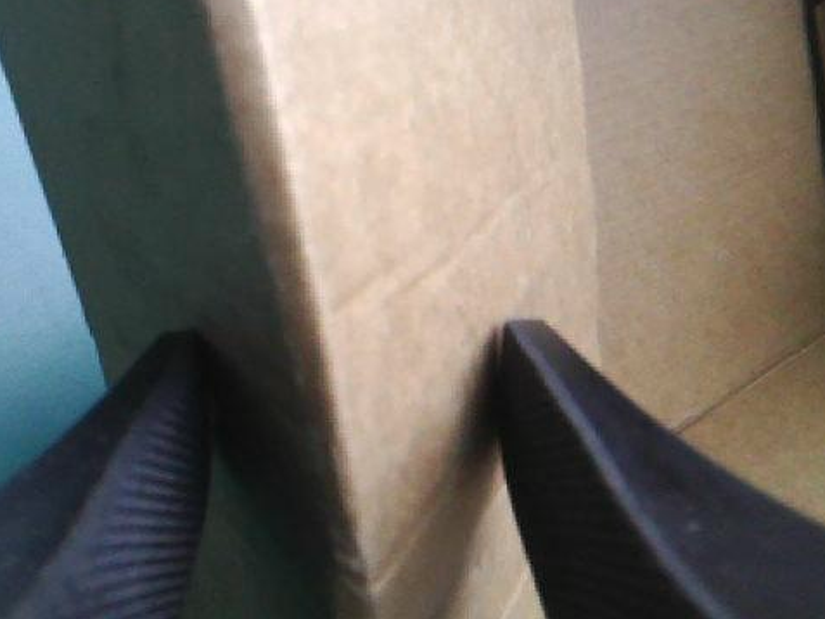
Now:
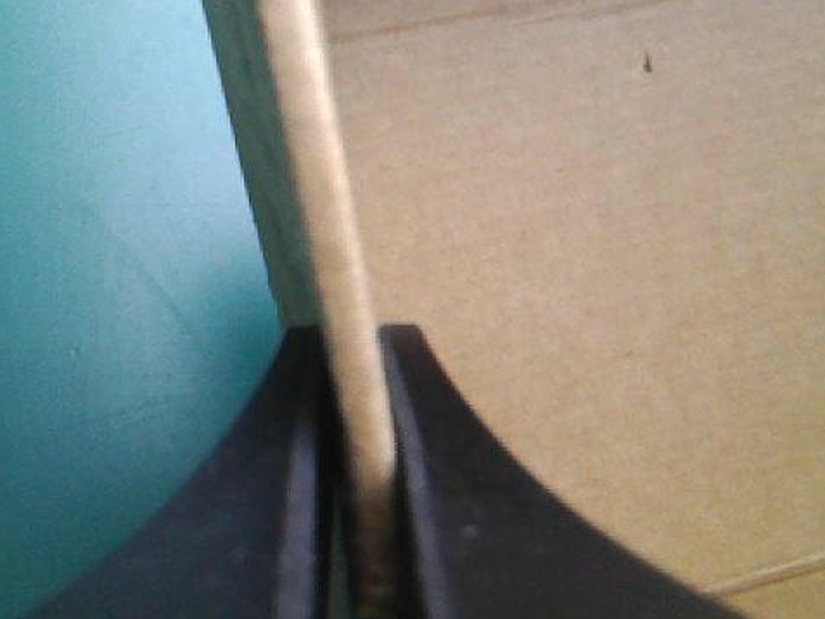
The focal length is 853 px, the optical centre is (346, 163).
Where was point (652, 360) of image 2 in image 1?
hidden
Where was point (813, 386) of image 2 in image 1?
hidden
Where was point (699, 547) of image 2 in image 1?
out of view
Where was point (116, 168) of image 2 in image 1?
out of view
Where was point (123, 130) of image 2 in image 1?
out of view
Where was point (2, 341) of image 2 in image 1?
out of view
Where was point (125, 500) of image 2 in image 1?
out of view
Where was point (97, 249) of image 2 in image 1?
out of view
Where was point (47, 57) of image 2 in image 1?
out of view
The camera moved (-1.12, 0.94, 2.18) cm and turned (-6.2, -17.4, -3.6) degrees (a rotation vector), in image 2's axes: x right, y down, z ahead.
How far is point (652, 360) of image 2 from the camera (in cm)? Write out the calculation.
In image 1: hidden, so can't triangulate
Depth by eye ~ 18.5 cm
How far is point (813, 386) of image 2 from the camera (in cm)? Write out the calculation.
In image 1: hidden, so can't triangulate
Depth by eye ~ 18.8 cm
